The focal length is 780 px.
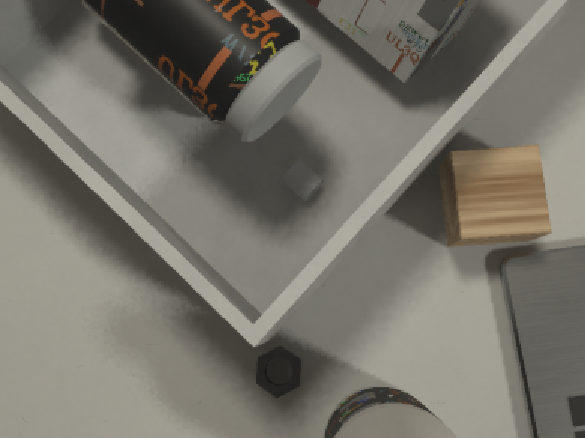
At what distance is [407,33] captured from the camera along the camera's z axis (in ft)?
1.466

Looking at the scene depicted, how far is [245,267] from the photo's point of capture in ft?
1.616

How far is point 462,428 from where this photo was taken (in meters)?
0.479

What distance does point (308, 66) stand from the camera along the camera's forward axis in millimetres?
386
